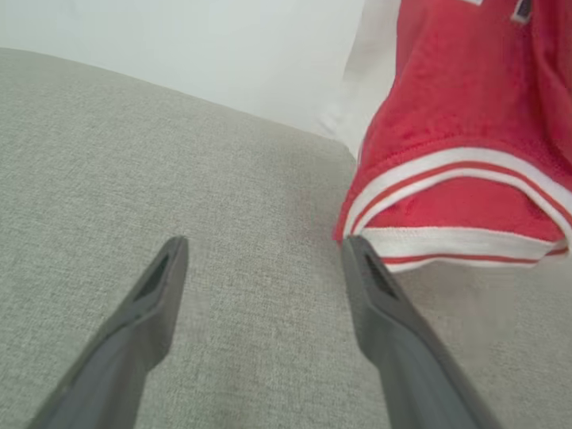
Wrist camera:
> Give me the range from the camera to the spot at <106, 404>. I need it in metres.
Depth: 0.060 metres.
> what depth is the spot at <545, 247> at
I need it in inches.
I'd estimate 7.9 inches.
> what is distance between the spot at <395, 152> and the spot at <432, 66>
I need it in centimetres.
Roughly 4.2 centimetres in a straight line.
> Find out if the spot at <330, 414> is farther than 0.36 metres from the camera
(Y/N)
N
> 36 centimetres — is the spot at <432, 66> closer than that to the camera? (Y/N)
Y
